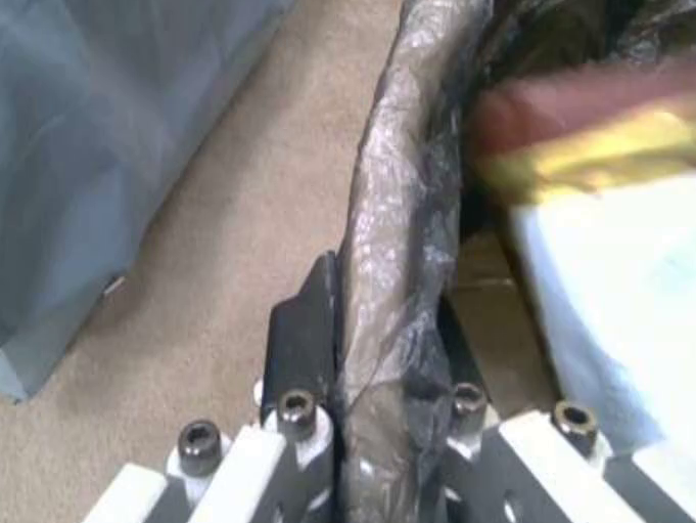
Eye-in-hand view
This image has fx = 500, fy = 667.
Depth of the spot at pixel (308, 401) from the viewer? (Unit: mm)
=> around 100 millimeters
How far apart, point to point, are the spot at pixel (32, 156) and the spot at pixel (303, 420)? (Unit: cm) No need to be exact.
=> around 29 centimeters
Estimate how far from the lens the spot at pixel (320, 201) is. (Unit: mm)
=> around 615 millimeters
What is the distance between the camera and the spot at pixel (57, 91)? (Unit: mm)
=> around 307 millimeters
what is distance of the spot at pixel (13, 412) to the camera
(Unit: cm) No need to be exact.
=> around 43 centimeters
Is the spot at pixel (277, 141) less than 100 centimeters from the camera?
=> yes
